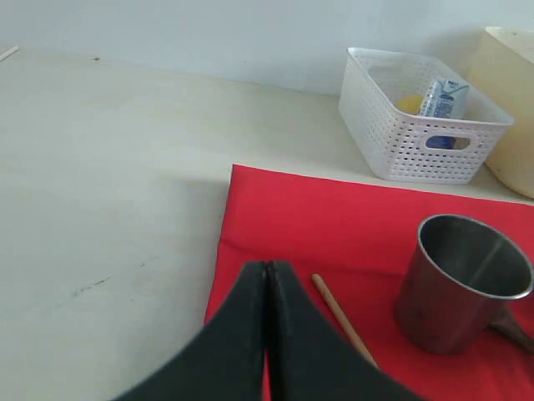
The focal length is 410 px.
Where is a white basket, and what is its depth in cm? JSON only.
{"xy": [392, 137], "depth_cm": 45.6}
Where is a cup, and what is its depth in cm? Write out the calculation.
Location: (468, 269)
Opposite edges: (446, 353), (485, 225)
Apparent size = √((485 − 446)² + (353 − 225)²) = 134 px
Actual size ≈ 9.7 cm
Depth = focal length × actual size / apparent size = 410 × 9.7 / 134 = 29.7 cm
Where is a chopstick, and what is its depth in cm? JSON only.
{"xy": [325, 292], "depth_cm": 32.9}
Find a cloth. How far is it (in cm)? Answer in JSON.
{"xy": [349, 233], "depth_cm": 38.8}
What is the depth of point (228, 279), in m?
0.317
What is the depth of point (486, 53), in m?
0.568
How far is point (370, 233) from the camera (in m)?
0.393
